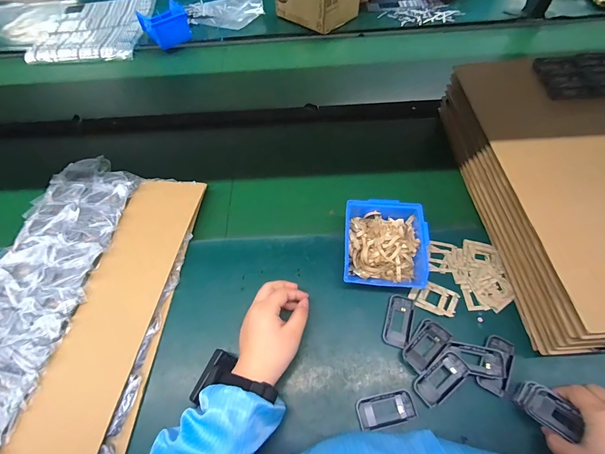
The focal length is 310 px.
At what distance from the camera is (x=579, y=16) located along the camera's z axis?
2.803 ft

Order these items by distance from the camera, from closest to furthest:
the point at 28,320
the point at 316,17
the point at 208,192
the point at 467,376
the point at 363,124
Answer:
the point at 467,376, the point at 28,320, the point at 208,192, the point at 363,124, the point at 316,17

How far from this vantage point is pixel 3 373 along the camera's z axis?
44.0cm

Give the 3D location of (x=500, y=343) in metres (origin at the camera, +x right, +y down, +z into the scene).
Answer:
(0.283, 0.167, 0.448)

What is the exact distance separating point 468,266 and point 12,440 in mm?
690

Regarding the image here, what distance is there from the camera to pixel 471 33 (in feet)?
2.950

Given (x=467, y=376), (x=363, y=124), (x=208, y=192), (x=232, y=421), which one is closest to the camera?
(x=232, y=421)

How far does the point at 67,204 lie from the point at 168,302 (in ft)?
0.920

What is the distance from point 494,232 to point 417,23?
0.700 metres

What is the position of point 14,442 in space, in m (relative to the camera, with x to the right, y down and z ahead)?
(-0.375, 0.280, 0.408)

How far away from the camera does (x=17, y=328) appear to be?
467mm

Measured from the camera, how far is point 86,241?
535 mm

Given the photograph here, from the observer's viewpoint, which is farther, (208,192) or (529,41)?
(529,41)

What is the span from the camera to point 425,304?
48.4cm

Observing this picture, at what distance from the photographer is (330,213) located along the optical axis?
1.934ft

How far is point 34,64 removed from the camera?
0.881 meters

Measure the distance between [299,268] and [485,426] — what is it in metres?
0.327

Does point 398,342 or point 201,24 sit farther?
point 201,24

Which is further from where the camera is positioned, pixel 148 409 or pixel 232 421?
pixel 148 409

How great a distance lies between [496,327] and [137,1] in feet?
4.392

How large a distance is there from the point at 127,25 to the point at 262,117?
0.575 meters

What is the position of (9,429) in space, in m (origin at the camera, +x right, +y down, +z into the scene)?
(-0.383, 0.265, 0.410)

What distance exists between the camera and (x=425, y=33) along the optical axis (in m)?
0.907
